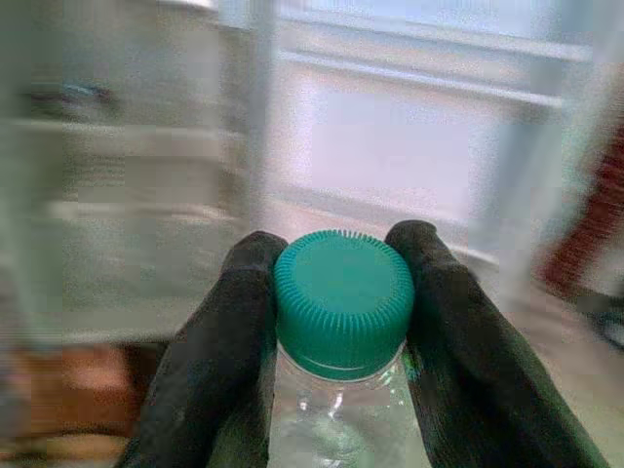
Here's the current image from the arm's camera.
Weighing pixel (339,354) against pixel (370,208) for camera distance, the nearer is pixel (339,354).
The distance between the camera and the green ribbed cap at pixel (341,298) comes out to 8 cm.
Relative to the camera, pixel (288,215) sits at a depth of 62 cm.
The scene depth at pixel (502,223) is 51 cm.
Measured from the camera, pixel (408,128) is 52 cm away.
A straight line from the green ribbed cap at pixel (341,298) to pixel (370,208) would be 52 cm long.
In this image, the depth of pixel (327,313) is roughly 7 cm.
